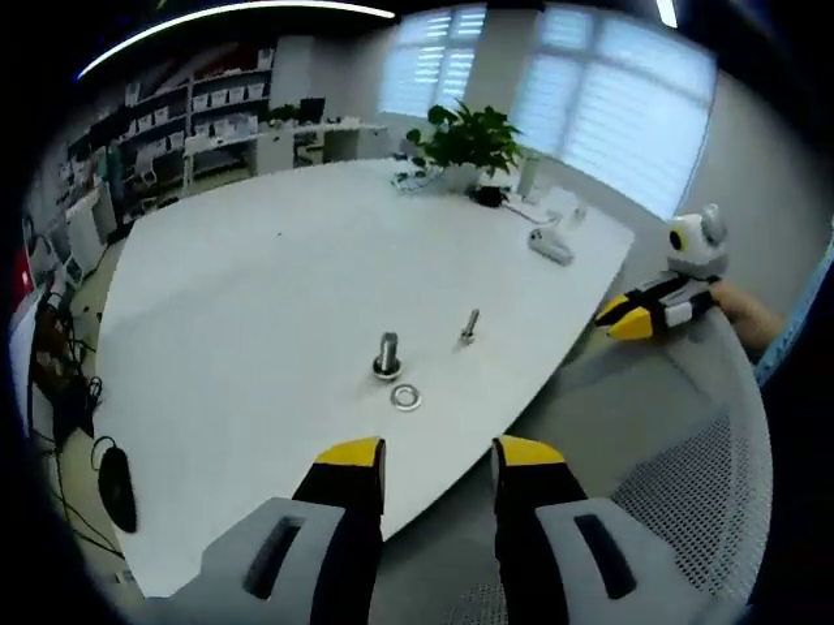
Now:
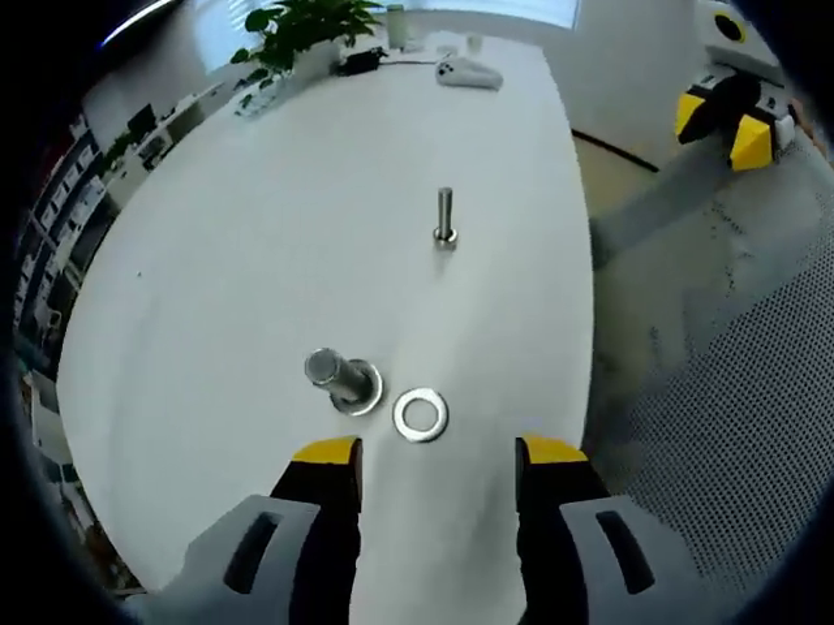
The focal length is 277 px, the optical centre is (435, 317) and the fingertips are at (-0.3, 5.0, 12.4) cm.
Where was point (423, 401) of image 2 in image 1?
[411, 393]
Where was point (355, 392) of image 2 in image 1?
[386, 366]
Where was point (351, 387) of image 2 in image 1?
[388, 361]
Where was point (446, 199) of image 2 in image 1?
[474, 316]
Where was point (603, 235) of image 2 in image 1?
[559, 381]
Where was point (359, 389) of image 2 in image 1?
[391, 363]
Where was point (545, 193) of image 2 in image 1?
[538, 343]
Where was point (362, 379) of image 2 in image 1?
[395, 361]
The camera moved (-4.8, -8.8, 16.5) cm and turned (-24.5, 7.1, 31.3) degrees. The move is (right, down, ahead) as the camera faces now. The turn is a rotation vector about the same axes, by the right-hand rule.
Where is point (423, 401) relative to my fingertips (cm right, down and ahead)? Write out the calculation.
Same point in image 1: (411, 393)
Lens distortion: small
Corrected for the turn = (411, 393) rotated by (24.5, -7.1, -31.3) degrees = (389, 289)
Disparity in y = 289 - 401 = -112 px
Pixels from centre = 289 - 317 = -28 px
Depth = (focal length * move down - pixels from centre * move ahead) / disparity = (277 * (-8.8) - (-28) * 16.5) / (-112) = (-2437.6 - (-462)) / (-112) = -1975.6 / (-112) = 17.6 cm
Right of the camera ~ -0.8 cm
Down from the camera ~ 5.6 cm
From the fingertips = (right, down, depth) - fingertips = (-0.8, 5.6, 17.6) - (-0.3, 5.0, 12.4) = (-0.5, 0.6, 5.2) cm
Between the fingers? no
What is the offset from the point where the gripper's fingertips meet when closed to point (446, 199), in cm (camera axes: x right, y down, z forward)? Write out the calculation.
Same point in image 1: (474, 316)
Lens distortion: small
Corrected for the turn = (474, 316) rotated by (24.5, -7.1, -31.3) degrees = (402, 183)
Disparity in x = 402 - 446 = -44 px
Pixels from centre = 402 - 435 = -33 px
Depth = (focal length * move right - pixels from centre * move ahead) / disparity = (277 * (-4.8) - (-33) * 16.5) / (-44) = (-1329.6 - (-544.5)) / (-44) = -785.1 / (-44) = 17.8 cm
Right of the camera ~ 0.7 cm
Down from the camera ~ -8.1 cm
From the fingertips = (right, down, depth) - fingertips = (0.7, -8.1, 17.8) - (-0.3, 5.0, 12.4) = (1.0, -13.1, 5.4) cm
Between the fingers? no
